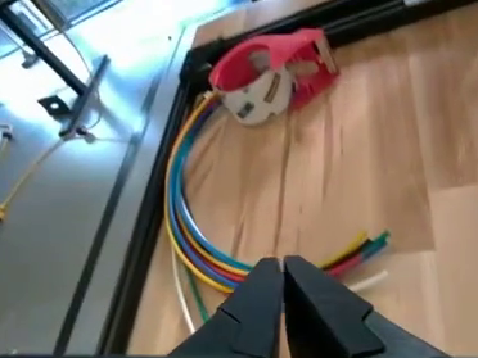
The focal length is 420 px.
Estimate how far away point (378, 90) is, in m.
0.417
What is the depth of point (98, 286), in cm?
170.1
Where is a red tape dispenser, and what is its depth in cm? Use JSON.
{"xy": [275, 71], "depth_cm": 43.6}
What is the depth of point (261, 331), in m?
0.065
